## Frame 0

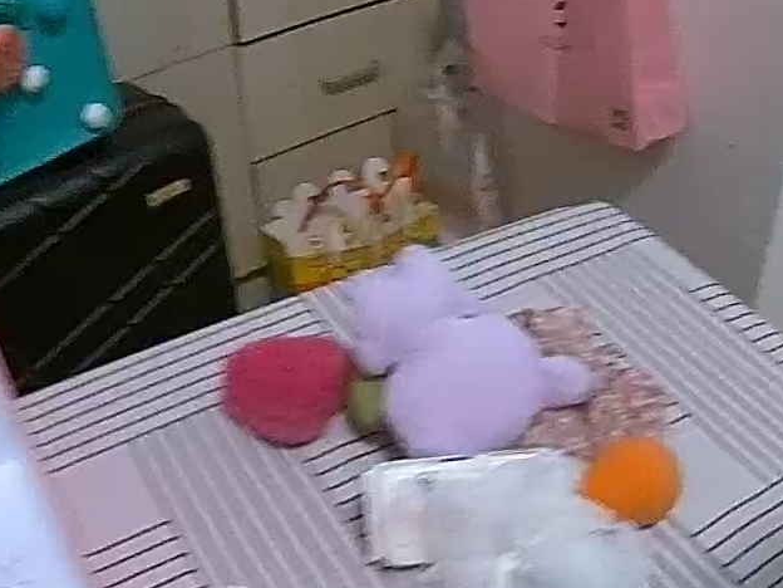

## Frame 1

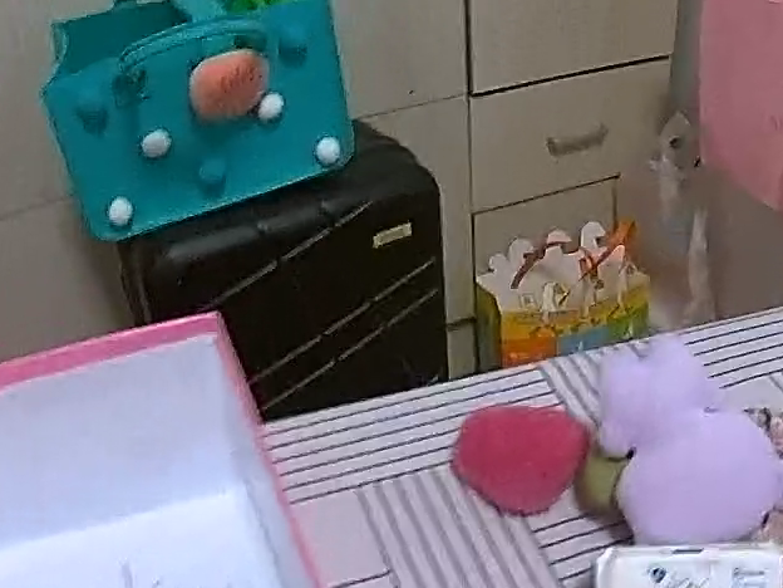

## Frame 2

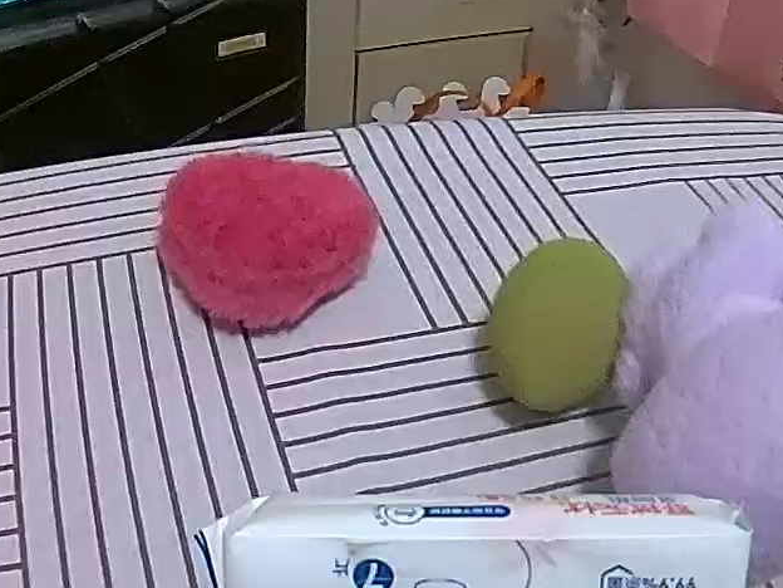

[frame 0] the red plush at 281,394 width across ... 6 cm
